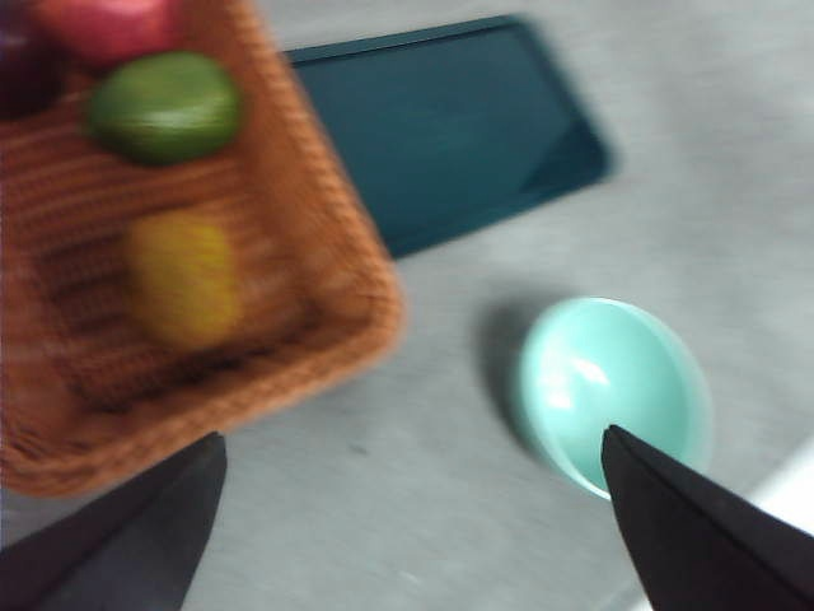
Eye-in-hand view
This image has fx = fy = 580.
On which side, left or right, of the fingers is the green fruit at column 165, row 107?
Confirmed: left.

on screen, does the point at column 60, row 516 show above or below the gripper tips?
In the picture, the point at column 60, row 516 is below the gripper tips.

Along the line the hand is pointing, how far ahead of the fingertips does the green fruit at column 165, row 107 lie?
Estimated 211 mm.

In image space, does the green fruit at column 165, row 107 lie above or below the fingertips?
In the 2D image, the green fruit at column 165, row 107 is above the fingertips.

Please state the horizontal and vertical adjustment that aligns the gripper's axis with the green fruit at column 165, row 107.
Go 130 mm to the left and 62 mm up.

